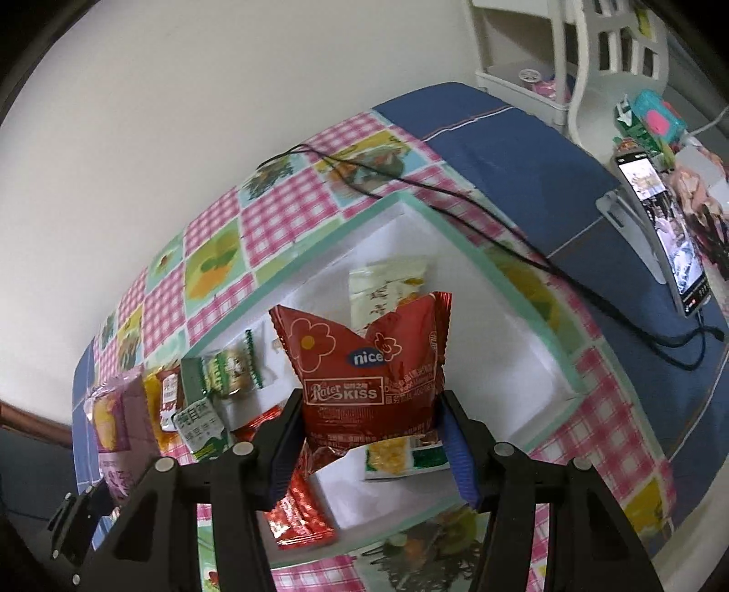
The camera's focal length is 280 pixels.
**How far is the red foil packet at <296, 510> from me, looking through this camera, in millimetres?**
Around 180 millimetres.

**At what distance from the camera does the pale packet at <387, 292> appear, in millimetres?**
Around 213 millimetres.

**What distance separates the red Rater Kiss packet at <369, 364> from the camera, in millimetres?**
Around 91 millimetres.

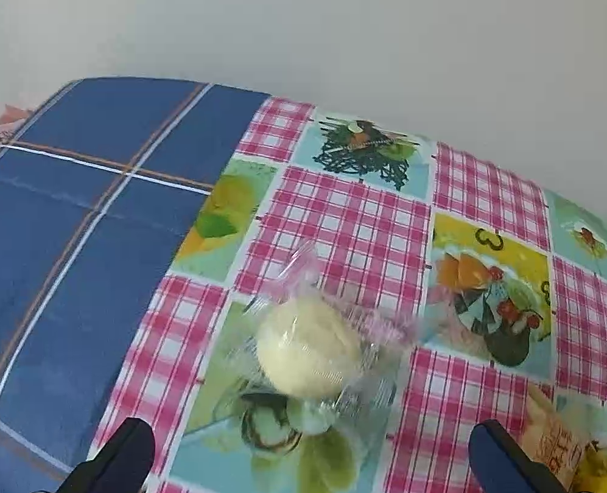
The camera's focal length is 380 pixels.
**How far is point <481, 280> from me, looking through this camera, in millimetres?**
Around 260 millimetres.

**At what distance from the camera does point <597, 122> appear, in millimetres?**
Around 268 millimetres.

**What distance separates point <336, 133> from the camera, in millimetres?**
Around 332 millimetres.

